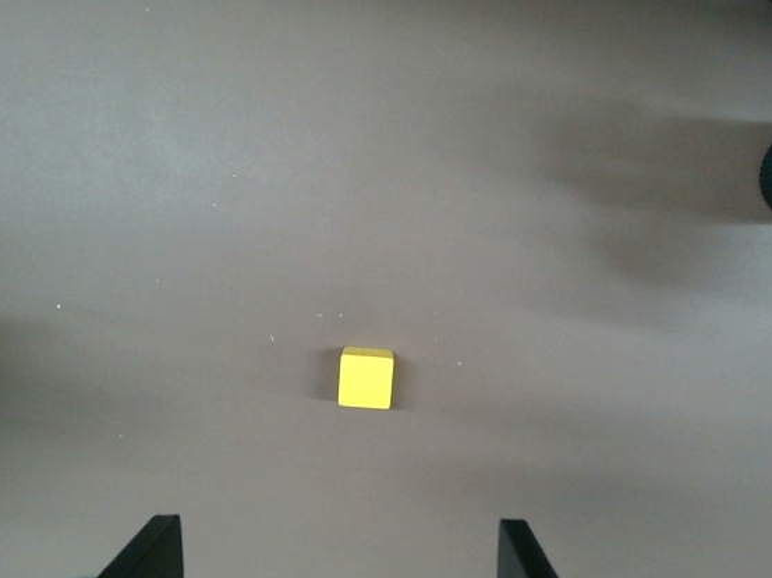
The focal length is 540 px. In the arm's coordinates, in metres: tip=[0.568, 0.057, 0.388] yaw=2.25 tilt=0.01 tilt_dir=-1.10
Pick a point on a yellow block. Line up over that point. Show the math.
Yellow block: at (367, 368)
Spot straight below the gripper: (369, 358)
Error right in the image ≈ -0.002 m
Error up in the image ≈ -0.009 m
Image right, in the arm's axes = (cos(yaw), sin(yaw)) = (cos(2.25), sin(2.25)) = (-0.628, 0.778)
Image up, in the arm's axes = (-sin(yaw), cos(yaw)) = (-0.778, -0.628)
Move = error right × image right + error up × image up = -0.002 × (-0.628, 0.778) + (-0.009) × (-0.778, -0.628) = (0.008, 0.004) m
Target = tip + move = (0.568, 0.057) + (0.008, 0.004) = (0.576, 0.061) m
Distance to move = √(0.008² + 0.004²) = 0.009 m
Lined up already (within 0.02 m)? 0.009 < 0.02, so yes
